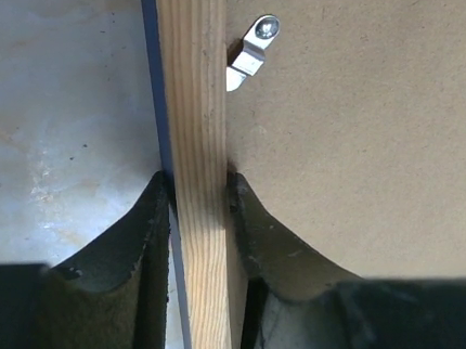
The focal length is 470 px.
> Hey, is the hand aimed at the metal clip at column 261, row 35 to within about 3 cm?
No
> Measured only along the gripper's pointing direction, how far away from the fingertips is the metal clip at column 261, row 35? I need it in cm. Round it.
Approximately 2 cm
